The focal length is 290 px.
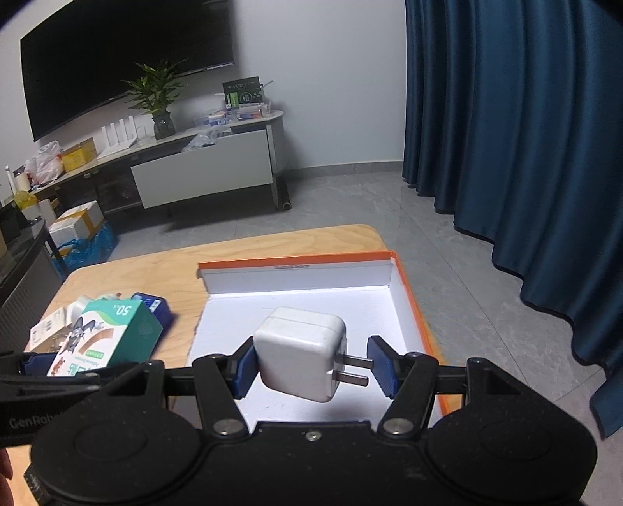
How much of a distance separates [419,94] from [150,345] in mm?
1439

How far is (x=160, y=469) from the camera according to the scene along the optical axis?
0.128ft

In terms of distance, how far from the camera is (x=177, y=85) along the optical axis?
3.326ft

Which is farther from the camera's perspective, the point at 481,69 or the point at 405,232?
the point at 405,232

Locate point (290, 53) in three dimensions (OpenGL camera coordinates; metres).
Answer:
(-0.116, 1.103, -1.150)

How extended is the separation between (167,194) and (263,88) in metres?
0.694

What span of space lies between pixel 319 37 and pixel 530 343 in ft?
5.159

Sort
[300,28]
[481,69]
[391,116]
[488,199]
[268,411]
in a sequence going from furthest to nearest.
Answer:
[391,116] → [300,28] → [488,199] → [481,69] → [268,411]

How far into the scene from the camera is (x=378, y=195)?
1.402m

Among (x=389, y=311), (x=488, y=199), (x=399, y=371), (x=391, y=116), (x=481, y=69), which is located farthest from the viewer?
(x=391, y=116)

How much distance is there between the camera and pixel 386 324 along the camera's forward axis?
28.7 centimetres

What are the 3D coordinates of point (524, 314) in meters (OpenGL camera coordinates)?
(0.661, -0.129, -0.732)

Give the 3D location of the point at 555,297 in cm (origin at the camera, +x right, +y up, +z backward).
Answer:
(75.4, -7.4, -66.9)

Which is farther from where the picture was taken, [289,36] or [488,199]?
[289,36]

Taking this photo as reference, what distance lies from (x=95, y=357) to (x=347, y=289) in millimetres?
280

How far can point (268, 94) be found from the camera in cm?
128.6

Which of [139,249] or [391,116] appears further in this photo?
[391,116]

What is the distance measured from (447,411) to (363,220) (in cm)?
110.7

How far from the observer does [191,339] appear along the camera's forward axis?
0.292 metres

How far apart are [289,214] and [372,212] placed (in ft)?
1.231

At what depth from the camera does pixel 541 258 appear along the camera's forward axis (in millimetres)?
678

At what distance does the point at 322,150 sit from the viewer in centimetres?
152.7

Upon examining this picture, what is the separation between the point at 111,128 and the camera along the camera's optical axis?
3.772 ft
